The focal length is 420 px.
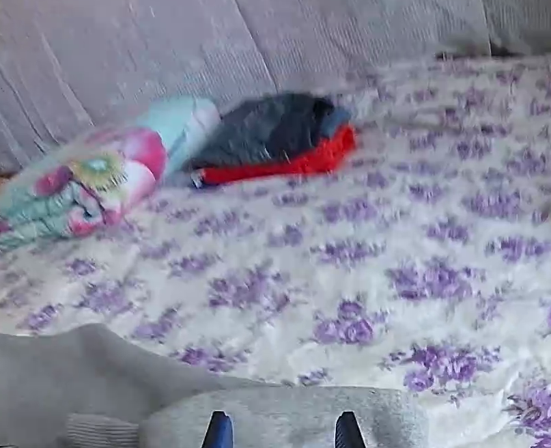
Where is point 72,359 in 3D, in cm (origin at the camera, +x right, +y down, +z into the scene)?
(-15.8, 9.7, 28.4)

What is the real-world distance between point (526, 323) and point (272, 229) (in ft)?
0.94

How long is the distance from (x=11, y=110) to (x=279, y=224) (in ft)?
3.19

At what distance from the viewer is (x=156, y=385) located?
23.3 centimetres

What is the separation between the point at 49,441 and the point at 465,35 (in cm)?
84.7

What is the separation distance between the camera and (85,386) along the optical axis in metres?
0.26

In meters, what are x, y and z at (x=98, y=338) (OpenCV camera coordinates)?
(-0.133, 0.080, 0.285)

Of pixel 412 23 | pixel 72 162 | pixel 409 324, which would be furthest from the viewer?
pixel 412 23

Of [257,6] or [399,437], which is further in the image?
[257,6]

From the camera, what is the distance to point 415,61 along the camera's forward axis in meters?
0.72

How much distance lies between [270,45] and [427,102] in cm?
35.6

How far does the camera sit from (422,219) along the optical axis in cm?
40.4

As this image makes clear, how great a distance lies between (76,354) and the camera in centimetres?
28.7

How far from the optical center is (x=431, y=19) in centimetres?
68.2

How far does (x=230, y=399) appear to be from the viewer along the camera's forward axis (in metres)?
0.17

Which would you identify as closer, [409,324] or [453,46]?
[409,324]

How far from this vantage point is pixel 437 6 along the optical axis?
26.13 inches

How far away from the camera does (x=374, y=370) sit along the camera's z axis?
22.9 centimetres

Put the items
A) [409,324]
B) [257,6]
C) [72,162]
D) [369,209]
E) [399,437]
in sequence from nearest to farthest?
1. [399,437]
2. [409,324]
3. [369,209]
4. [72,162]
5. [257,6]

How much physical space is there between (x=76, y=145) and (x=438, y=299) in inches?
31.03

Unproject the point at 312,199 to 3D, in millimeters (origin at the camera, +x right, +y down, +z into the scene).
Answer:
(45, -30, 514)

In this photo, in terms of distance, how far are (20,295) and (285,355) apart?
0.38m
